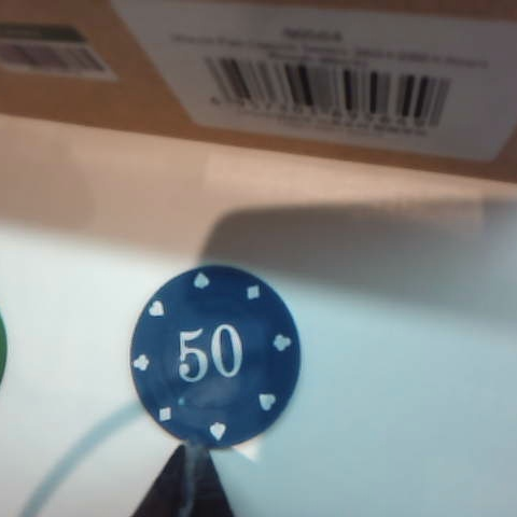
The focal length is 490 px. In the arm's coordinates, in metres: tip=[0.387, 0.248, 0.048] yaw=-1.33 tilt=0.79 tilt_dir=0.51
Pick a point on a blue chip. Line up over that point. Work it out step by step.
Blue chip: at (215, 355)
Spot straight below the gripper: (207, 440)
Offset right in the picture ~ 0.001 m
Offset up in the picture ~ 0.017 m
Picture right, in the arm's axes = (cos(yaw), sin(yaw)) = (cos(-1.33), sin(-1.33)) = (0.238, -0.971)
Picture up, in the arm's axes = (-sin(yaw), cos(yaw)) = (0.971, 0.238)
Move = offset right * picture right + offset up * picture up = 0.001 * (0.238, -0.971) + 0.017 * (0.971, 0.238) = (0.017, 0.003) m
Goal = tip + move = (0.387, 0.248) + (0.017, 0.003) = (0.404, 0.251) m
Length of the move = sqrt(0.017**2 + 0.003**2) = 0.017 m
Lined up to begin with (within 0.02 m)? 0.017 < 0.02, so yes
